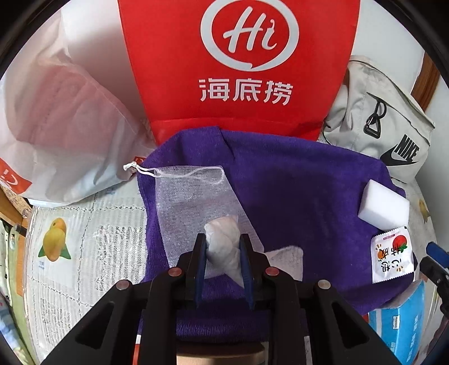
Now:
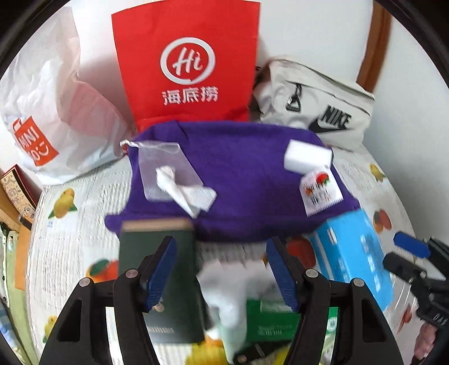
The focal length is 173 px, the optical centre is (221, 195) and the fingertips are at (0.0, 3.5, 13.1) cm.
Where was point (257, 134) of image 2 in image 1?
[327, 160]
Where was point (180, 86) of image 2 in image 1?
[232, 72]
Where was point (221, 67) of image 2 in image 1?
[305, 55]
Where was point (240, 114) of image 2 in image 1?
[311, 129]
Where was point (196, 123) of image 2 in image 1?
[249, 136]
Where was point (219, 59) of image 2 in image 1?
[304, 40]
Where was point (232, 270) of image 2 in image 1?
out of view
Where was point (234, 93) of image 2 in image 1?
[313, 99]
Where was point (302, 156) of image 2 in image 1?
[383, 208]
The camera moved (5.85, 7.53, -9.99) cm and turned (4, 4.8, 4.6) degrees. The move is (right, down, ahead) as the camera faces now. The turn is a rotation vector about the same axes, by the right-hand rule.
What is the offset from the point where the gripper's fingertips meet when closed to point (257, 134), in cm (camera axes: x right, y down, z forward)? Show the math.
Match in image 1: (327, 160)
Lens distortion: too large to triangulate
Depth by eye: about 31.9 cm
Right of the camera: about 7.0 cm
Down from the camera: about -12.0 cm
From the fingertips = (right, down, depth) - fingertips = (7.0, -12.0, 31.9) - (0.0, 3.5, 13.1) = (7.0, -15.5, 18.8) cm
Would the fingertips close on that exact spot? no
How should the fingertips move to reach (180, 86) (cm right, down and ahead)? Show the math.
Match in image 1: (232, 72)
Lens distortion: too large to triangulate
Depth by eye: about 23.9 cm
Right of the camera: about -6.9 cm
Down from the camera: about -18.0 cm
From the fingertips = (right, down, depth) - fingertips = (-6.9, -18.0, 23.9) - (0.0, 3.5, 13.1) = (-6.9, -21.5, 10.8) cm
Would the fingertips close on that exact spot? no
